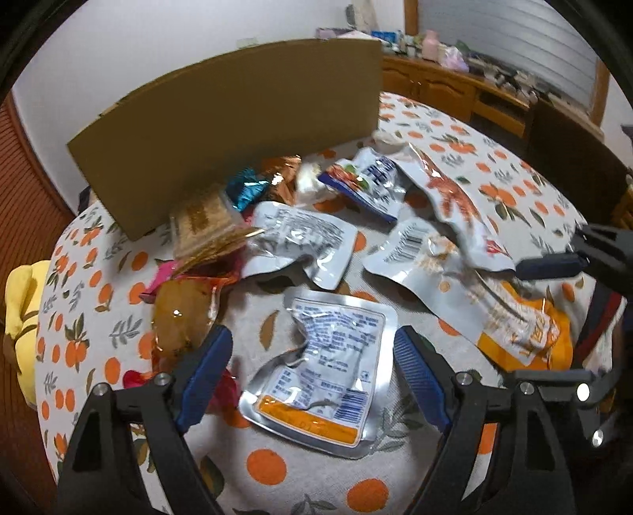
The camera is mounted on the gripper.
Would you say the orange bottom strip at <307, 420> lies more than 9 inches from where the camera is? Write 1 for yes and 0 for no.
0

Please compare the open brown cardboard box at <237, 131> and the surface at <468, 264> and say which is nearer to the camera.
The surface at <468, 264> sits closer.

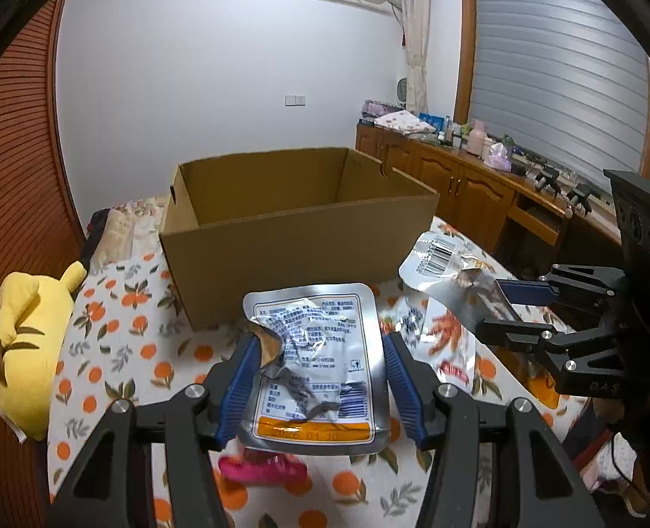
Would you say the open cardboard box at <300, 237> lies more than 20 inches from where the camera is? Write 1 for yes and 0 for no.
0

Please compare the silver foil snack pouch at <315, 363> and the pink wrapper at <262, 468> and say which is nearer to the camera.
The silver foil snack pouch sits closer.

